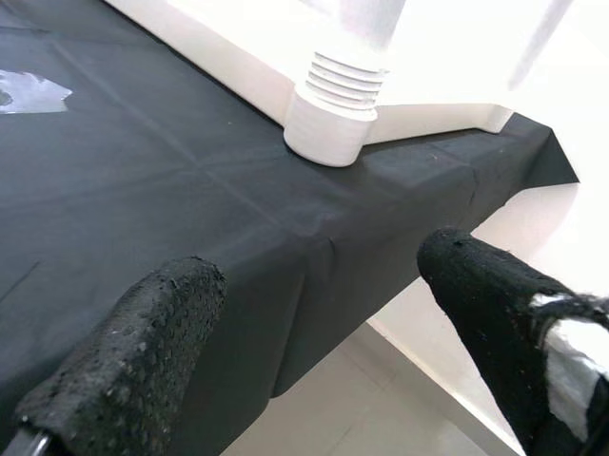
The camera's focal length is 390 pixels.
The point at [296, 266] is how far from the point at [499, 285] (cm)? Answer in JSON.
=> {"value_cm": 11.0}
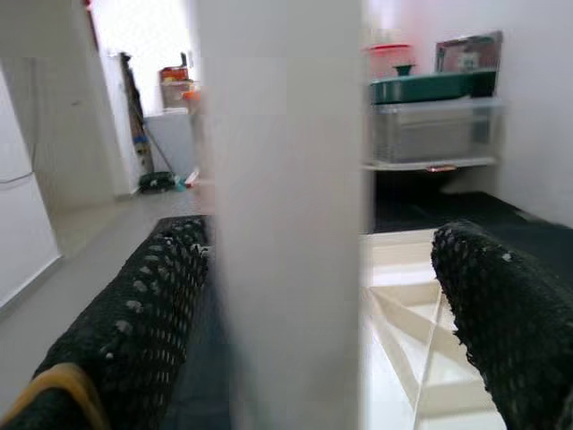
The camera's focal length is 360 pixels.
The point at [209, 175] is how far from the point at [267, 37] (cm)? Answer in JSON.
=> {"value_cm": 2.9}
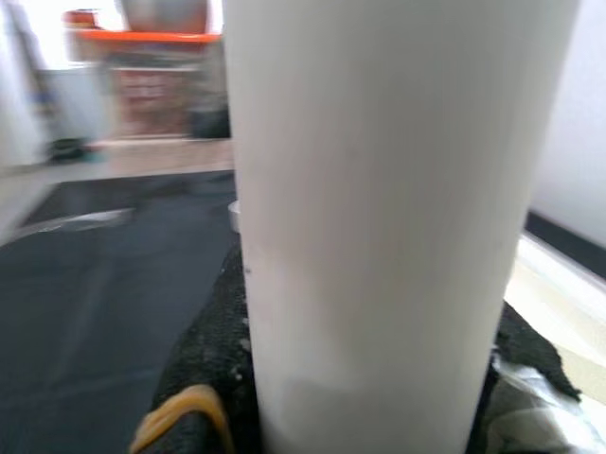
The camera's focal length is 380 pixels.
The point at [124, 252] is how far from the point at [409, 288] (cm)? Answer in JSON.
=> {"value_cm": 48.1}
